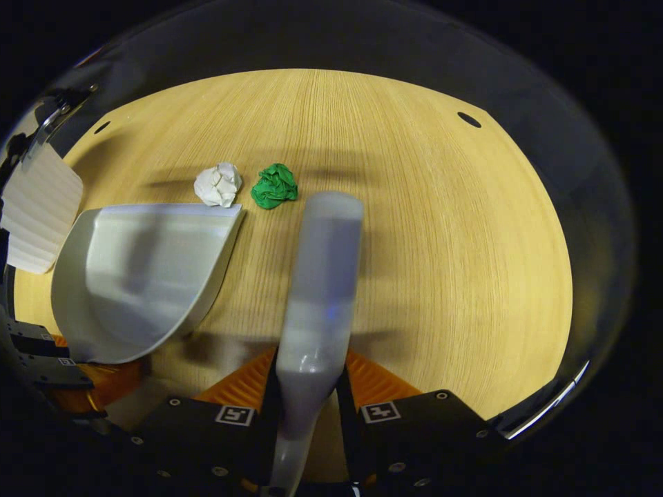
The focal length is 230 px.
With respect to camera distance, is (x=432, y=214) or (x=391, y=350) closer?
(x=391, y=350)

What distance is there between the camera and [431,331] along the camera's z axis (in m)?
0.15

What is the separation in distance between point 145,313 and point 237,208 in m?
0.13

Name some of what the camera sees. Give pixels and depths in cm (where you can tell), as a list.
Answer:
- desktop (443, 241): 18.5 cm
- broom (320, 276)

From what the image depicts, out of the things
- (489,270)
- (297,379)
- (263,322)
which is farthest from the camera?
(489,270)

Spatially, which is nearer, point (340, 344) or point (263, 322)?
point (340, 344)

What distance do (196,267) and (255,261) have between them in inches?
1.99

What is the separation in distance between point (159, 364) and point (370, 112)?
396 mm

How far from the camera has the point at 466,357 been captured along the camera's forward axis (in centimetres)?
15.0

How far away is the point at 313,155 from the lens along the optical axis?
20.0 centimetres

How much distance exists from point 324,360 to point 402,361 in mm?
80

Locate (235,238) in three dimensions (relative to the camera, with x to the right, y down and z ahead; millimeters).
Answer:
(-74, -9, 160)

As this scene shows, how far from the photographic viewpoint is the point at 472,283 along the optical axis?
0.17m

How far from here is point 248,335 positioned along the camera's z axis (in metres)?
0.14

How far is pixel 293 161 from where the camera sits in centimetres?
19.5

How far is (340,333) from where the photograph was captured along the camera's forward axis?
11.1 cm

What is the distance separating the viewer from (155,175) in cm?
17.3

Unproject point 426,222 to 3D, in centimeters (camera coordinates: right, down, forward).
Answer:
(8.8, -2.7, 18.9)
